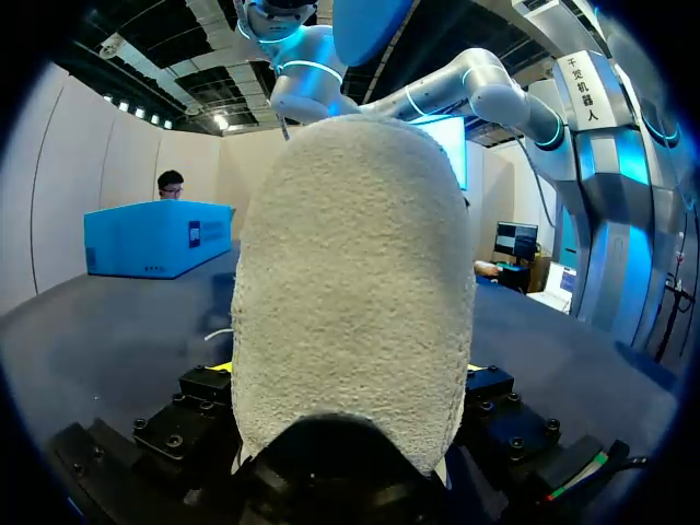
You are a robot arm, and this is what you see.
lens-to-shoe @ column 350, row 286 distance (centimeters): 5.2
the spot at pixel column 504, row 330 observed depth (centimeters): 21.4
distance the shoe @ column 350, row 286 to the spot at pixel column 534, row 313 (centimeters): 35.5
range delta the spot at pixel column 521, row 289 minus the spot at pixel column 534, row 313 (centimeters): 164.2
the spot at pixel column 211, row 209 depth from viewpoint (centimeters): 49.0
the spot at pixel column 520, row 338 camera depth (centimeters): 19.2
